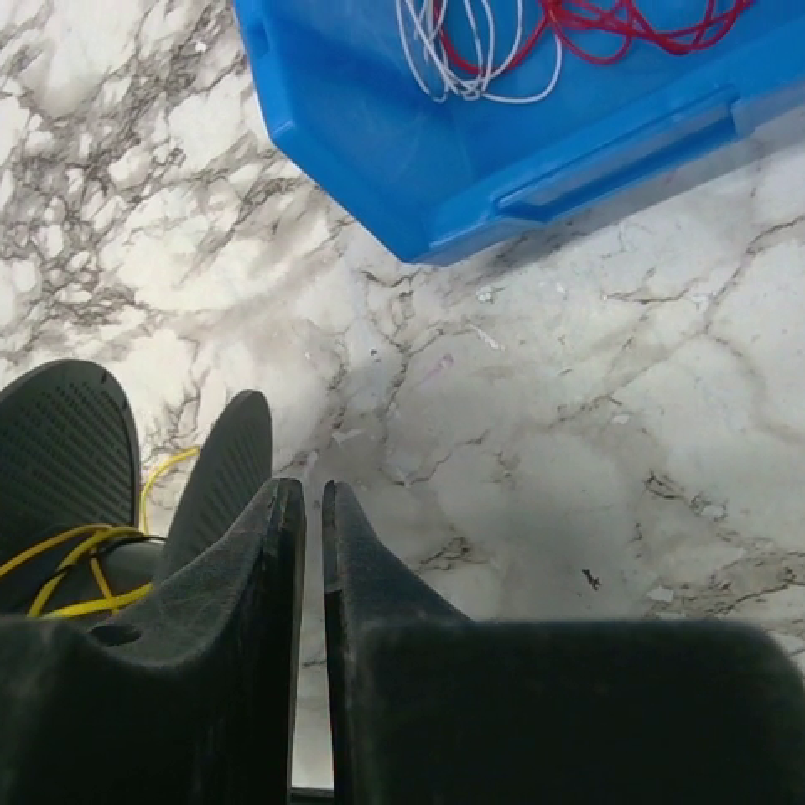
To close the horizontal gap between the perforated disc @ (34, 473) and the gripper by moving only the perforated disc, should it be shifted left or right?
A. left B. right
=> B
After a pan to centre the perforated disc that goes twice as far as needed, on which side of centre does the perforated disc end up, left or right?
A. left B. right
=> B
